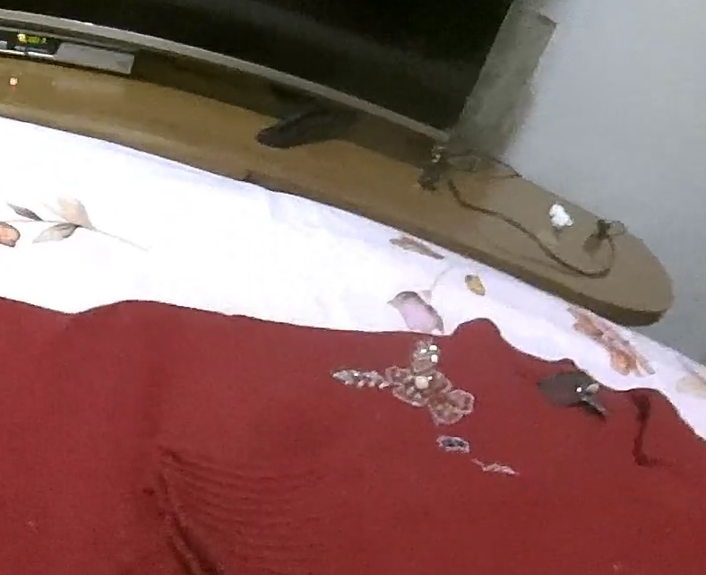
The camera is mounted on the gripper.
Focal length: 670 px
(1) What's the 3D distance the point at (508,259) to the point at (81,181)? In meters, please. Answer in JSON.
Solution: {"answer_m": 0.568}
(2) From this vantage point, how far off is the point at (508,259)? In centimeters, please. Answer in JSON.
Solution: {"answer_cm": 78.2}
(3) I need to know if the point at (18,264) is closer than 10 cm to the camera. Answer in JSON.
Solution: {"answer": false}
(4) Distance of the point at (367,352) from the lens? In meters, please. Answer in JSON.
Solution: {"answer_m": 0.274}
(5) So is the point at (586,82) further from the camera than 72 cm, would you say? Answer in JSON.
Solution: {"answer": true}
